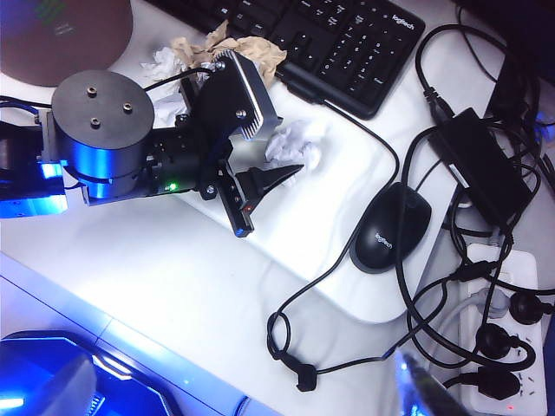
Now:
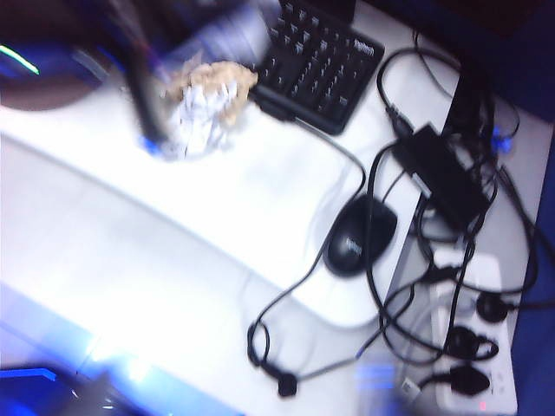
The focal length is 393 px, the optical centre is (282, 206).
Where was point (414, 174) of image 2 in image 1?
[451, 164]
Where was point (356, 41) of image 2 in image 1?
[395, 16]
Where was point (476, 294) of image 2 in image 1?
[510, 293]
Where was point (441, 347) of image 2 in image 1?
[471, 348]
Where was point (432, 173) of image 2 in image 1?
[470, 162]
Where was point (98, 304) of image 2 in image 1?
[118, 287]
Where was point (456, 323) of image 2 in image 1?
[488, 323]
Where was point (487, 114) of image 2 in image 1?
[532, 100]
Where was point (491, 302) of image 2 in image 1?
[525, 302]
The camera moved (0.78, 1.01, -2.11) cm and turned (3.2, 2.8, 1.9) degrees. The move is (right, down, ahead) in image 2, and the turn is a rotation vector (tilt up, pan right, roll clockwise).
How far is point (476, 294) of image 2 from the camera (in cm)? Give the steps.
Same point in image 1: (510, 293)
Lens distortion: small
Without the rotation = (510, 293) rotated by (-3.2, -2.8, -1.9) degrees = (491, 306)
Parallax in x = 491 - 476 = 15 px
Pixels from centre = 491 - 282 = 209 px
Depth = (focal length · move right - pixels from centre · move ahead) / parallax = (393 · 0.78 - 209 · (-2.11)) / 15 = (306.54 - (-440.99)) / 15 = 747.53 / 15 = 49.8 cm
